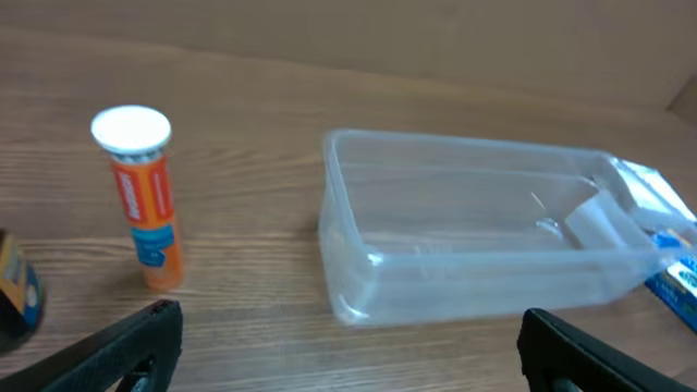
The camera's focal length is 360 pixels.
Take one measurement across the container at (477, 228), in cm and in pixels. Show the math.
Actual span ≈ 16.0 cm
Opposite edges: (502, 314), (514, 142)
Span in pixels = sqrt((514 - 502)^2 + (314 - 142)^2) = 172 px
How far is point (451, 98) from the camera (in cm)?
62.4
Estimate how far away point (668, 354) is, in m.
0.324
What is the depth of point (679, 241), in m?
0.403
